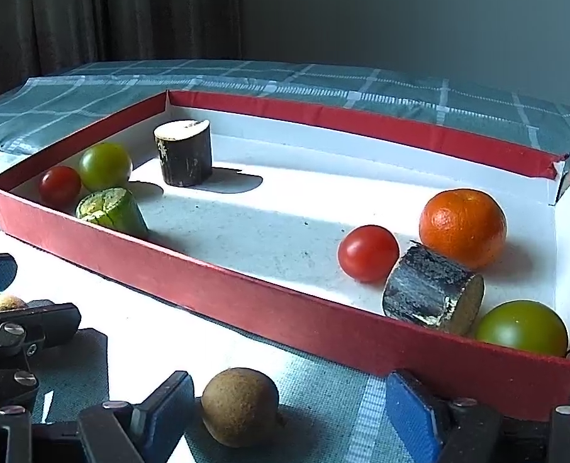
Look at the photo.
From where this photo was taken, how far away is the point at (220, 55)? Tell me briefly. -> About 131.8 centimeters.
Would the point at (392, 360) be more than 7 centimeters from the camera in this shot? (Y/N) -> Y
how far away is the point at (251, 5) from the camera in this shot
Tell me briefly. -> 126.2 centimeters.
